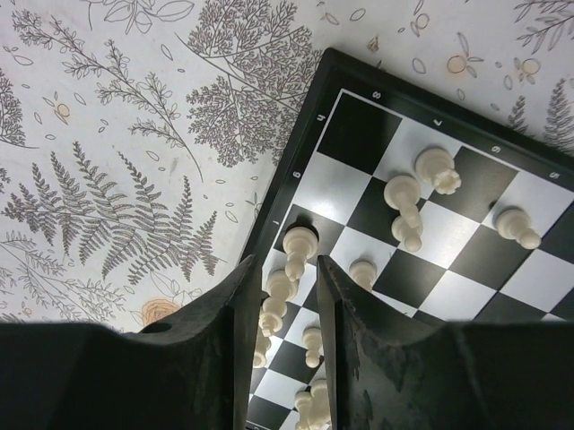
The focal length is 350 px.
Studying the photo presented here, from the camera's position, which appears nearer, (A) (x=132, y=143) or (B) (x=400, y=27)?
(B) (x=400, y=27)

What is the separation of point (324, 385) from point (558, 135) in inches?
8.06

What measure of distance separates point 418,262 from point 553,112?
100 millimetres

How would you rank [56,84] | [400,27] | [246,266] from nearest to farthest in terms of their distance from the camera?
[246,266], [400,27], [56,84]

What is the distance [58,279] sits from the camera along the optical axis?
26.5 cm

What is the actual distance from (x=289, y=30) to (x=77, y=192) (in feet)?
0.555

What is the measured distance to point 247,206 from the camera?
21.7cm

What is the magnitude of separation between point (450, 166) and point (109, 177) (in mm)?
199

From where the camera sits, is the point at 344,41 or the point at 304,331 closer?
the point at 344,41

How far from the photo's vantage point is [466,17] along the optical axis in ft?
0.526

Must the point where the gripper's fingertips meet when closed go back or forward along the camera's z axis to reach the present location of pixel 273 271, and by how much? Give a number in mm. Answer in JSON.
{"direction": "forward", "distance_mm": 64}

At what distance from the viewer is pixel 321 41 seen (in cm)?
17.3

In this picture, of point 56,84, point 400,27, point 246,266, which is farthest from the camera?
point 56,84

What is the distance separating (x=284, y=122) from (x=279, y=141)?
11 millimetres

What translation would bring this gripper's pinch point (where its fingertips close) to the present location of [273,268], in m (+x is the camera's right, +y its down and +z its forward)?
(-0.008, 0.011, 0.063)

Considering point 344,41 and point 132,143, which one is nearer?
point 344,41

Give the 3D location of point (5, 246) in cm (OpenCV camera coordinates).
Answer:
(-21.2, 2.1, 25.9)

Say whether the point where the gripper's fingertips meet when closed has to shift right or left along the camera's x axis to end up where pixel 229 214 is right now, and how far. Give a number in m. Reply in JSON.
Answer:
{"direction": "left", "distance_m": 0.037}

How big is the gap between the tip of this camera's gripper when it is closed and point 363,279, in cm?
6.5

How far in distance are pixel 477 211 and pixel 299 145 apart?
3.88 inches

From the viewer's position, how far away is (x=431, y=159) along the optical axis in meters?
0.165

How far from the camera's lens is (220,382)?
0.063 m

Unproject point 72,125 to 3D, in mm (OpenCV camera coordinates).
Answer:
(-132, -56, 211)

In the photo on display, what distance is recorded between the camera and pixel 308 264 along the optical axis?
20.9 centimetres

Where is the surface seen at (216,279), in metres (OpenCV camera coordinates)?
(-0.051, 0.042, 0.244)

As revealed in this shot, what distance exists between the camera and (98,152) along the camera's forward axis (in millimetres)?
216

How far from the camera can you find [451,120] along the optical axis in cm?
16.4
